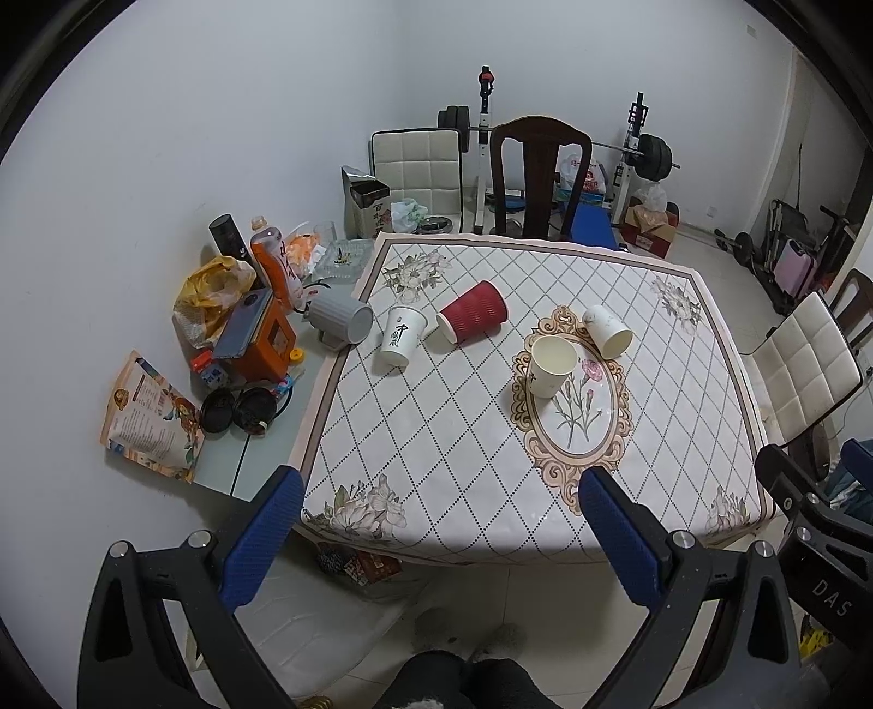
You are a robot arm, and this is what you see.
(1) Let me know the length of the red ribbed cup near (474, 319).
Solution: Roughly 12.4 cm.
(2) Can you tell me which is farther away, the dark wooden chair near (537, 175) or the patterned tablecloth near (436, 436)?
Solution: Looks like the dark wooden chair.
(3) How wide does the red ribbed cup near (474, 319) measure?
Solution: Roughly 8.6 cm.
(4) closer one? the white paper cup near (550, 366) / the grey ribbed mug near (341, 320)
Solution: The nearer one is the white paper cup.
